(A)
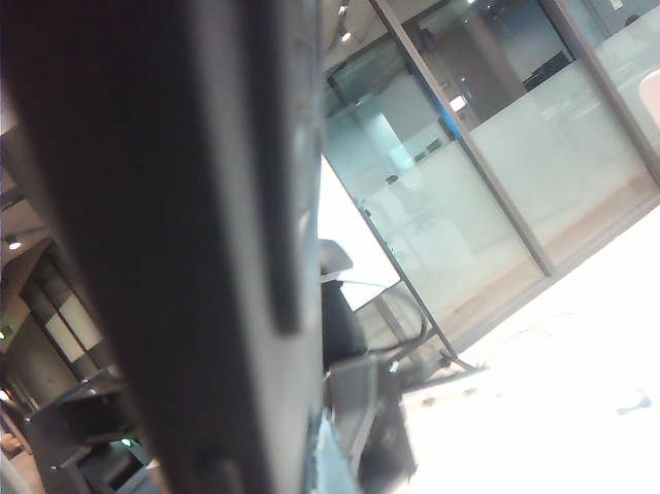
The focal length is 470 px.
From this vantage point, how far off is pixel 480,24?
Maybe 3.38 m.
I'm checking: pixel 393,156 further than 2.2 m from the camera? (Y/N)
Y.
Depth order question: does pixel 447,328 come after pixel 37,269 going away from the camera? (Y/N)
N.
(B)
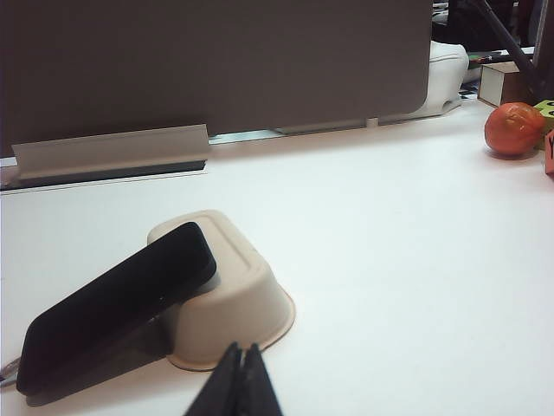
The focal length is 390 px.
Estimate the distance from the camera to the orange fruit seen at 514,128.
Roughly 0.56 m.
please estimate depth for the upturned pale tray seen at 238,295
Estimated at 0.30 m.
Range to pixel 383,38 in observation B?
Maybe 0.70 m.
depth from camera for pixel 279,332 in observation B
It's 0.32 m away.
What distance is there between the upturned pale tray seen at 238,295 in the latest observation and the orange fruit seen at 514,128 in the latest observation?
0.48 m
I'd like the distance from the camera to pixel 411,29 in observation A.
About 3.40 m from the camera.
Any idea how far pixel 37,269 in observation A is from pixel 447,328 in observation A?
Just about 4.28 m.
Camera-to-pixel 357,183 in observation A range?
I'd estimate 3.40 m.
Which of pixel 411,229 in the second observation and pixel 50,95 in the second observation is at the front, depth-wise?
I'd say pixel 411,229 in the second observation.
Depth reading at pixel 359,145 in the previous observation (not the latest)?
About 3.41 m.
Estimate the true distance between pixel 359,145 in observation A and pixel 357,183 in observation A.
Estimated: 0.28 m.
